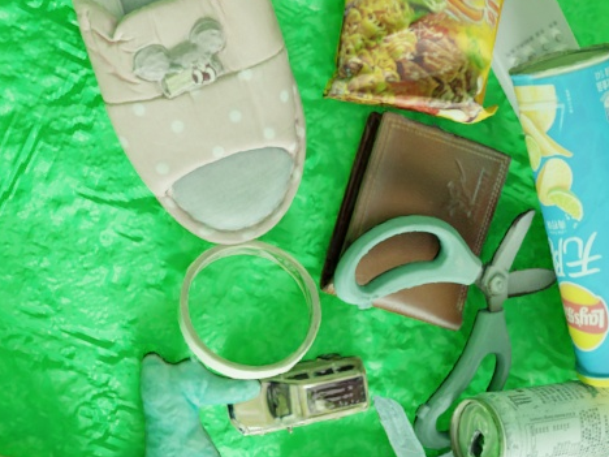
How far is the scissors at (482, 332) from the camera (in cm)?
76.8
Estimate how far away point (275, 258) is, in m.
0.715
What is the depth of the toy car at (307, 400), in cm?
75.4
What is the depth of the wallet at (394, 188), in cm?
76.4
